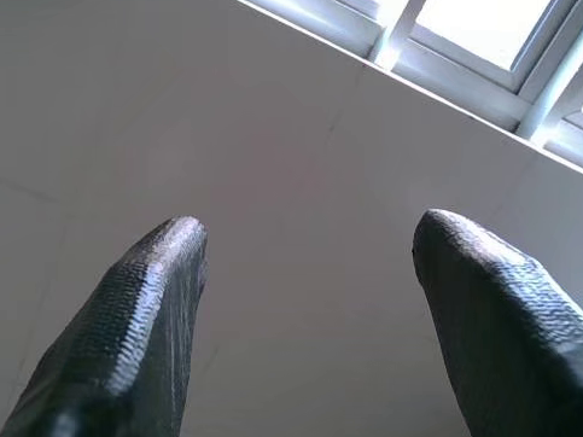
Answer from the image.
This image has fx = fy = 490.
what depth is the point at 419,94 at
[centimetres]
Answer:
about 44.0 cm
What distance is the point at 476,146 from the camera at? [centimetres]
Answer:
about 46.6 cm
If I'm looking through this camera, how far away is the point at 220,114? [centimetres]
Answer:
about 42.2 cm
